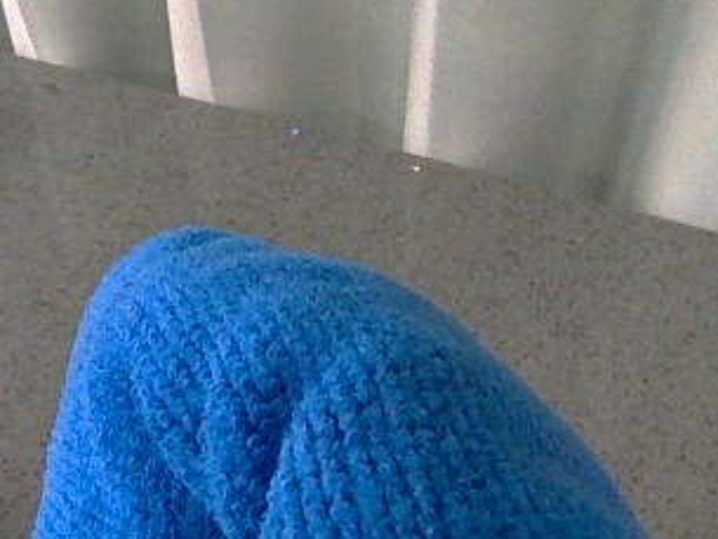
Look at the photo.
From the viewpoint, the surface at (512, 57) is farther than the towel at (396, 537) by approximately 47 cm.
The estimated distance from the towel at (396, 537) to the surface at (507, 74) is 50 cm.
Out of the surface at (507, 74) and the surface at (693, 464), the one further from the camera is the surface at (507, 74).
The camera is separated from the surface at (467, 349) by 8 cm.
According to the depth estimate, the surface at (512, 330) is 47 cm from the camera.
